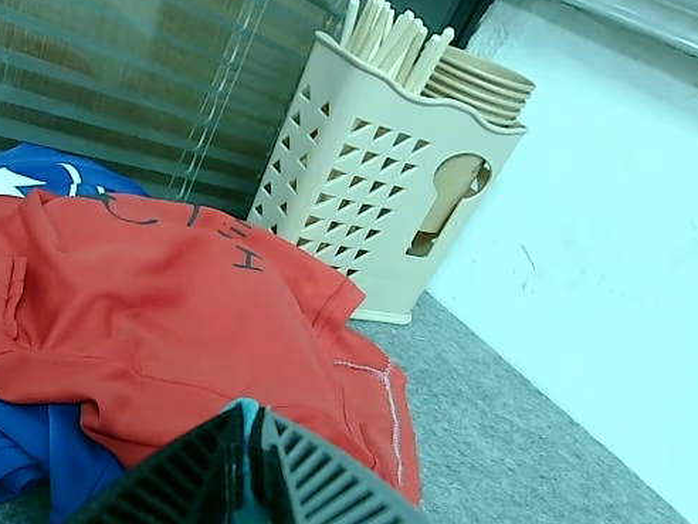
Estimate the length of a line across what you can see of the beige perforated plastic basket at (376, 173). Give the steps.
Actual span ≈ 15.0 cm
Edges: (275, 145), (457, 230)
Span in the image = √((457 - 275)² + (230 - 145)²) = 201 px
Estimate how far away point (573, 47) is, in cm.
52.0
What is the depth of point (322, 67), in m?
0.397
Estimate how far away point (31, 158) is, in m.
0.351
